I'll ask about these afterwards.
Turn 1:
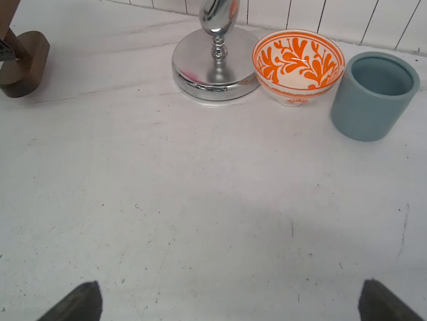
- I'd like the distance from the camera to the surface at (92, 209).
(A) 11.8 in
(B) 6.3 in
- (A) 11.8 in
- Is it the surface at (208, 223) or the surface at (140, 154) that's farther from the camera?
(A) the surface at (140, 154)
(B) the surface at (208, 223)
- (A) the surface at (140, 154)
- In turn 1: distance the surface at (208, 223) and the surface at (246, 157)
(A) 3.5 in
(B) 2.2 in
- (A) 3.5 in
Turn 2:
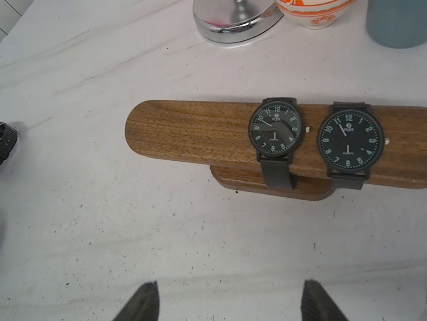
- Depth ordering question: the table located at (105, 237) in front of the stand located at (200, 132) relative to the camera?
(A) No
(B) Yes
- (A) No
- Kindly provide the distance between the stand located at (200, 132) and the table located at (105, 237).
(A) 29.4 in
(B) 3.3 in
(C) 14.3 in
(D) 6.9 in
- (D) 6.9 in
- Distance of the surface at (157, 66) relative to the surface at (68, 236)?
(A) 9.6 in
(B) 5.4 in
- (A) 9.6 in
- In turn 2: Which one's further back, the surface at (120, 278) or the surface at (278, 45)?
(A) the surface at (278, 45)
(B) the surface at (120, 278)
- (A) the surface at (278, 45)
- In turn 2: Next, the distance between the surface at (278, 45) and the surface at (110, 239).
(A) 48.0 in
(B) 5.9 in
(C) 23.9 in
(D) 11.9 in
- (D) 11.9 in
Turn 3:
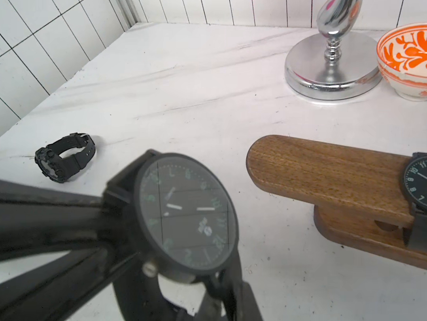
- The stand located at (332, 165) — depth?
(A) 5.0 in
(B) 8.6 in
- (B) 8.6 in
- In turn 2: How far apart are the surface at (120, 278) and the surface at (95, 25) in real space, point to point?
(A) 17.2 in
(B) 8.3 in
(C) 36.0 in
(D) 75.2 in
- (A) 17.2 in
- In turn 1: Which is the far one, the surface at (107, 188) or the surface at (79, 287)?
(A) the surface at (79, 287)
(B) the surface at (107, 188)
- (B) the surface at (107, 188)
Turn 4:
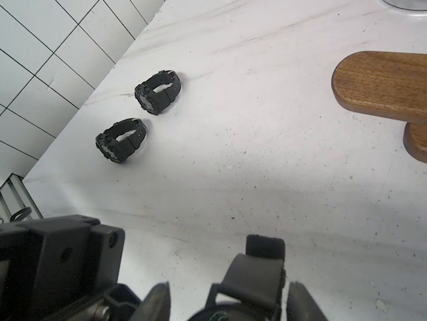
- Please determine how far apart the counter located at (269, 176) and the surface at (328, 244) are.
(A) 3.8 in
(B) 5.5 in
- (A) 3.8 in
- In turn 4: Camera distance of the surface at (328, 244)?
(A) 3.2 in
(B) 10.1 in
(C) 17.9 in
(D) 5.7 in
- (B) 10.1 in
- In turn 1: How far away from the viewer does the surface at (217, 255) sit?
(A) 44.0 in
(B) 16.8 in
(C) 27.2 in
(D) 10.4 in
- (D) 10.4 in
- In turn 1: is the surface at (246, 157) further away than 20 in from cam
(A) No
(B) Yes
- (A) No
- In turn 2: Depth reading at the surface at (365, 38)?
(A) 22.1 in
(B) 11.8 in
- (B) 11.8 in
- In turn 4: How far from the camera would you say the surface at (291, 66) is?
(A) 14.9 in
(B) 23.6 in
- (A) 14.9 in
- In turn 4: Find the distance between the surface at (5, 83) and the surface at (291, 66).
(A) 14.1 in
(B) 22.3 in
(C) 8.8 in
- (B) 22.3 in
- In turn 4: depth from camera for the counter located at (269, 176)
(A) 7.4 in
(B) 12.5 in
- (B) 12.5 in
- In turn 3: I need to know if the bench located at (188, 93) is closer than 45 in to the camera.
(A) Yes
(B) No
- (A) Yes
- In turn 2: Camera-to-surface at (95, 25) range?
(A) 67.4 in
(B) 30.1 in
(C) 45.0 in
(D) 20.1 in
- (D) 20.1 in
